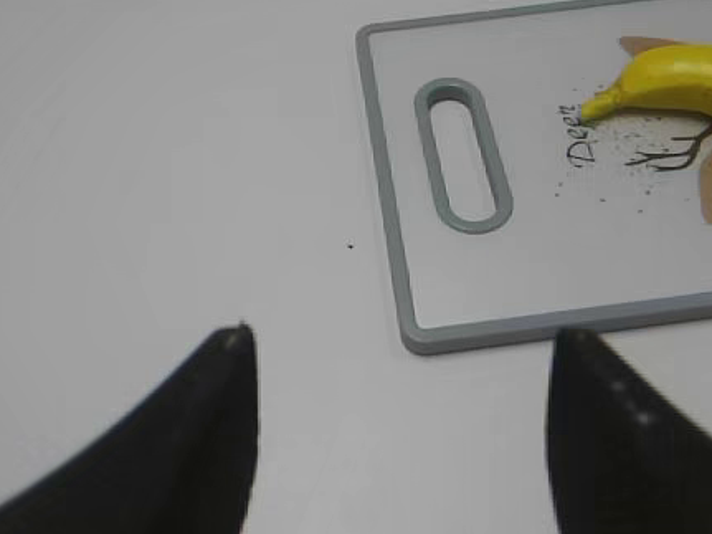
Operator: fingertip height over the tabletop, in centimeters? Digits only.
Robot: 22.9
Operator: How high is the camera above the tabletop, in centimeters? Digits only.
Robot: 34.1
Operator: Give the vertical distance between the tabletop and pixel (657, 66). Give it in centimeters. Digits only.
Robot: 3.2
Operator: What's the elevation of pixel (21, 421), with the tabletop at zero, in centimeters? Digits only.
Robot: 0.0
